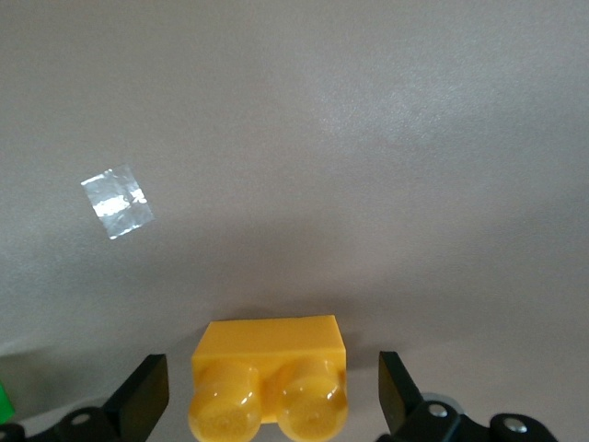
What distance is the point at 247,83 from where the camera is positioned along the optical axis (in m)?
0.163

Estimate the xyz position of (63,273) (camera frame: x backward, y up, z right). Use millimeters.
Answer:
(-167, -23, -111)

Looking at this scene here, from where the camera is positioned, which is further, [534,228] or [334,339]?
[534,228]

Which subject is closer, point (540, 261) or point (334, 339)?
point (334, 339)

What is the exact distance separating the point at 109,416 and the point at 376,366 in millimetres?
122

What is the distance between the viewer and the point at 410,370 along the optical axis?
0.596 feet

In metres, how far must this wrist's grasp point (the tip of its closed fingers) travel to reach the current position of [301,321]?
0.021

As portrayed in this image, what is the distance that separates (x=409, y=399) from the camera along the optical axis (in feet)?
0.376

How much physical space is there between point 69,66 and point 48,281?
99 millimetres

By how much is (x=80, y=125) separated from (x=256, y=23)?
0.092 meters

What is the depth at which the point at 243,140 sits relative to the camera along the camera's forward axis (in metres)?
0.166

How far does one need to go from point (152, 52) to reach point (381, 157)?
115 millimetres

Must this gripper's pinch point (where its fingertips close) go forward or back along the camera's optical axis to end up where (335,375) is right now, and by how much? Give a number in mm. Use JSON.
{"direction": "back", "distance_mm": 26}

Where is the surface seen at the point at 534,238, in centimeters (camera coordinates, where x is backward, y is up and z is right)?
(-17.8, -0.7, 11.9)

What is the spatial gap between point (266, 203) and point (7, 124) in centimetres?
12.1

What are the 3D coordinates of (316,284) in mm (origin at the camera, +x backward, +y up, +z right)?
(-175, -29, 9)

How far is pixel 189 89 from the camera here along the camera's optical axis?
0.531 feet

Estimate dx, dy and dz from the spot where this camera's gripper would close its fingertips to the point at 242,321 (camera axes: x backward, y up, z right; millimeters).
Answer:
(-9, 15, -16)

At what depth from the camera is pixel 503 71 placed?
16.9 cm

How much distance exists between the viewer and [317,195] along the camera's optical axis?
170 millimetres

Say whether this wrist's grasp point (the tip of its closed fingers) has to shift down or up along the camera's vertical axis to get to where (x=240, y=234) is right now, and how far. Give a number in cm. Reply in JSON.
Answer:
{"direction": "up", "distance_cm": 5.8}

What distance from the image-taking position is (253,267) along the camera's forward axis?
172mm

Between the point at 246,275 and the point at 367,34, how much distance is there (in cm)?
12.6

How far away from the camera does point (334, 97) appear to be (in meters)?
0.166
